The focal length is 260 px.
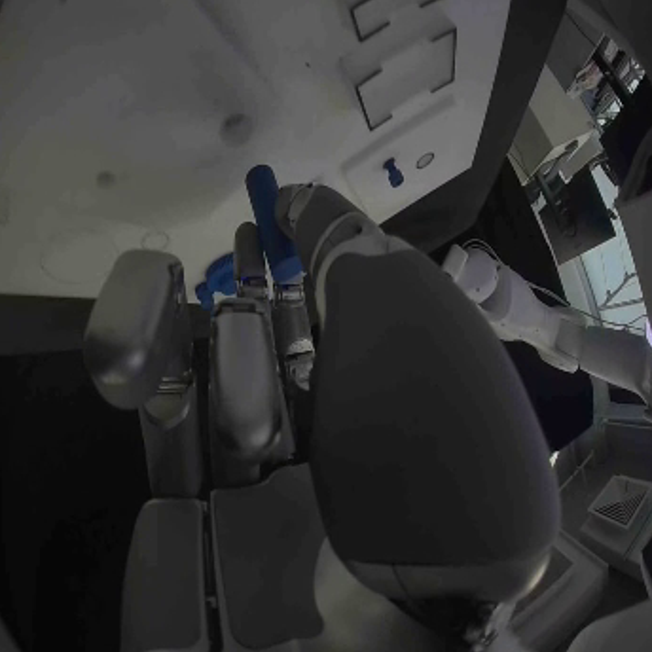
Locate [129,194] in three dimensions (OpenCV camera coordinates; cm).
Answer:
(-11.5, -5.9, 11.6)

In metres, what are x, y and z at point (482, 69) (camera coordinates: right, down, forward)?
(0.127, -0.169, 0.143)

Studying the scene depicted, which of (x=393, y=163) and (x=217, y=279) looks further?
(x=217, y=279)

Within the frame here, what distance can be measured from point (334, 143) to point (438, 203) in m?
0.274

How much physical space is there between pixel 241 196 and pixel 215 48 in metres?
0.101

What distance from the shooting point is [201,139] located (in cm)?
11.3

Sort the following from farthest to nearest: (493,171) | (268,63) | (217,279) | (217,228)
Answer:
(493,171) → (217,279) → (217,228) → (268,63)

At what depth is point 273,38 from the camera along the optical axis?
8.9cm

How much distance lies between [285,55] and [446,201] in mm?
364

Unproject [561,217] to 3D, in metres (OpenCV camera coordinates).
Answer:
(1.353, -0.489, 1.024)

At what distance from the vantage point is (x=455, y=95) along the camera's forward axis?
0.164m

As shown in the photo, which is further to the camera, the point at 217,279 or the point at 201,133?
the point at 217,279

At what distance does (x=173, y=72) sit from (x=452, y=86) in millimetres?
196

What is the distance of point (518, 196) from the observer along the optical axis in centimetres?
105.6

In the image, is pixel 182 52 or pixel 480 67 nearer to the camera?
pixel 182 52

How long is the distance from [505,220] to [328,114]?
1.331 m

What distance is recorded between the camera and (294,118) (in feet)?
0.451

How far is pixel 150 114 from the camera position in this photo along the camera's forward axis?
86 mm

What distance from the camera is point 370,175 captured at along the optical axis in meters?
0.221

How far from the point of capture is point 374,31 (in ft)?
0.301

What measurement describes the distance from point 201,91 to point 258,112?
1.37 inches

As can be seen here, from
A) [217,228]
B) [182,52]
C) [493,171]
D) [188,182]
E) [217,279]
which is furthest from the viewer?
[493,171]

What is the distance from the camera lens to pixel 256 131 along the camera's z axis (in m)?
0.131
